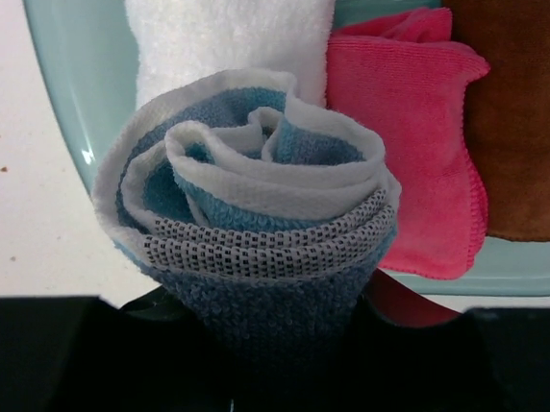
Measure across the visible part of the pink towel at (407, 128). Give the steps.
Real span ≈ 15.7 cm
Opposite edges: (406, 272), (408, 10)
Span in pixels = √((408 - 406)² + (272 - 10)²) = 262 px
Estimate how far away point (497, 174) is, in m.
0.220
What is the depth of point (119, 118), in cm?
24.9
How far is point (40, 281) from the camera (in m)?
0.409
